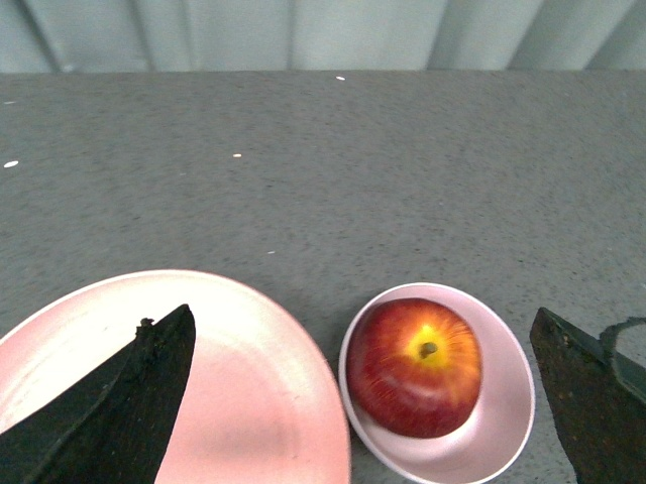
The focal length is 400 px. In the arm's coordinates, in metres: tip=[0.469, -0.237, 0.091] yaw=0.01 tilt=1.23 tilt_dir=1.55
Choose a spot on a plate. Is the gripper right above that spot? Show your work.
Plate: pixel (260, 418)
Where the gripper would land: (304, 472)
Gap right in the image ≈ -0.029 m
Gap up in the image ≈ 0.029 m
Image right, in the arm's axes = (cos(yaw), sin(yaw)) = (cos(0.01), sin(0.01)) = (1.000, 0.010)
Image up, in the arm's axes = (-sin(yaw), cos(yaw)) = (-0.010, 1.000)
Move = gap right × image right + gap up × image up = -0.029 × (1.000, 0.010) + 0.029 × (-0.010, 1.000) = (-0.029, 0.029) m
New position = tip + move = (0.469, -0.237) + (-0.029, 0.029) = (0.440, -0.208) m
Length of the move = √((-0.029)² + 0.029²) = 0.041 m
Lined up (within 0.02 m)? 0.041 ≥ 0.02, so no
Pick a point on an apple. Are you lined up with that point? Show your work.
Apple: pixel (414, 367)
Where the gripper would land: (304, 472)
Gap right in the image ≈ 0.053 m
Gap up in the image ≈ 0.040 m
Image right, in the arm's axes = (cos(yaw), sin(yaw)) = (cos(0.01), sin(0.01)) = (1.000, 0.010)
Image up, in the arm's axes = (-sin(yaw), cos(yaw)) = (-0.010, 1.000)
Move = gap right × image right + gap up × image up = 0.053 × (1.000, 0.010) + 0.040 × (-0.010, 1.000) = (0.053, 0.041) m
New position = tip + move = (0.469, -0.237) + (0.053, 0.041) = (0.522, -0.196) m
Length of the move = √(0.053² + 0.041²) = 0.067 m
Lined up (within 0.02 m)? 0.067 ≥ 0.02, so no
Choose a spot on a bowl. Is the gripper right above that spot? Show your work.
Bowl: pixel (476, 453)
Where the gripper would land: (304, 472)
Gap right in the image ≈ 0.102 m
Gap up in the image ≈ 0.010 m
Image right, in the arm's axes = (cos(yaw), sin(yaw)) = (cos(0.01), sin(0.01)) = (1.000, 0.010)
Image up, in the arm's axes = (-sin(yaw), cos(yaw)) = (-0.010, 1.000)
Move = gap right × image right + gap up × image up = 0.102 × (1.000, 0.010) + 0.010 × (-0.010, 1.000) = (0.102, 0.011) m
New position = tip + move = (0.469, -0.237) + (0.102, 0.011) = (0.571, -0.226) m
Length of the move = √(0.102² + 0.011²) = 0.103 m
Lined up (within 0.02 m)? 0.103 ≥ 0.02, so no
